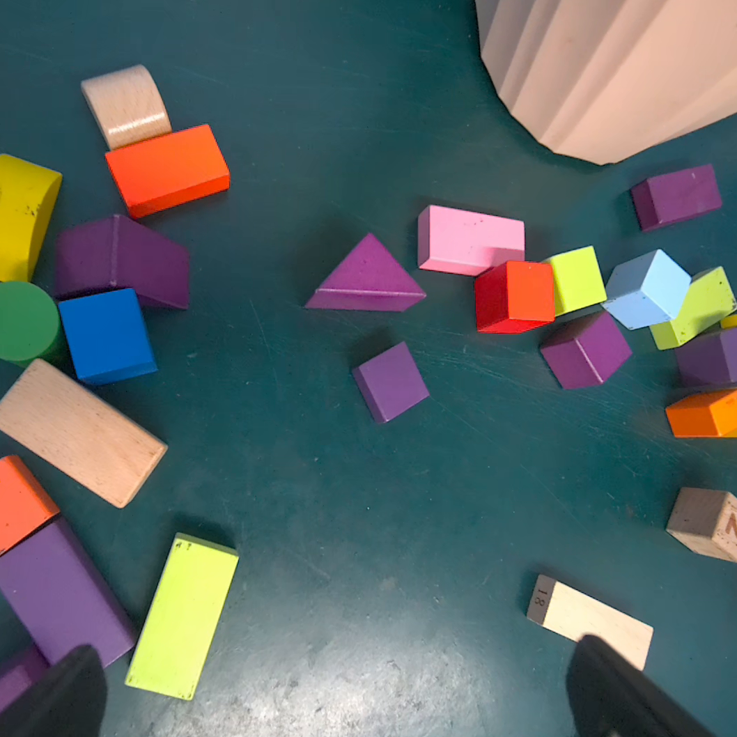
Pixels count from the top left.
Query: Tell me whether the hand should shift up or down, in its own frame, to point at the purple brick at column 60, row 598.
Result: Down.
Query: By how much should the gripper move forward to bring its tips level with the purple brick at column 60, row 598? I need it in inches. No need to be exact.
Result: 3 in.
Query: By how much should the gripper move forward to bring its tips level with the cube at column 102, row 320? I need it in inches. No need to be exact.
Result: 5 in.
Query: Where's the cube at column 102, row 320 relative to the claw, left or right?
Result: Left.
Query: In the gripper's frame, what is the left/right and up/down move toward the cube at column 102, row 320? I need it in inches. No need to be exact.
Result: Left: 4 in, then up: 1 in.
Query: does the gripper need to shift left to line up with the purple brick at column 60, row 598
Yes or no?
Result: Yes.
